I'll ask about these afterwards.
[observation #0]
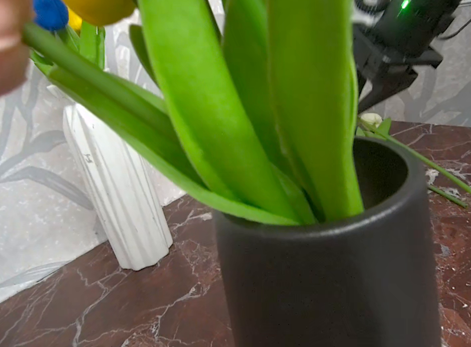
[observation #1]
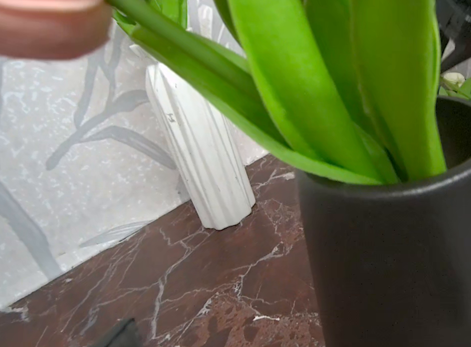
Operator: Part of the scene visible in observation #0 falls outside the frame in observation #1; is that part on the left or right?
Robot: right
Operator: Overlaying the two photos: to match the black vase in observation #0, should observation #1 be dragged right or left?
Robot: left
